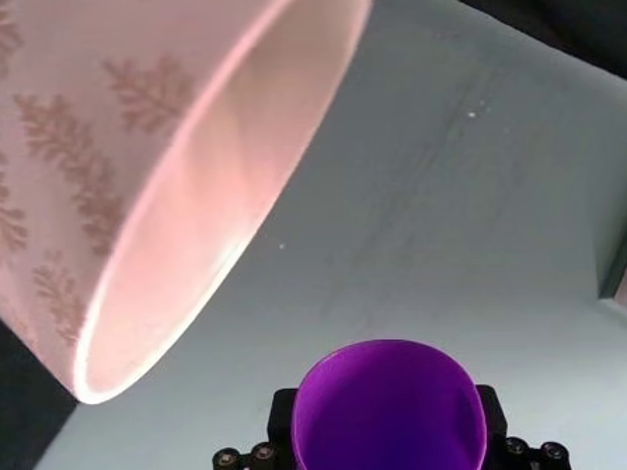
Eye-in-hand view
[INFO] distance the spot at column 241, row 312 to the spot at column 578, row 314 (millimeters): 474
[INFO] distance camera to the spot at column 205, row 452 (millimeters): 716
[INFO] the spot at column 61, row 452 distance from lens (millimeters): 709
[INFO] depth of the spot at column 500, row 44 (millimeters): 844
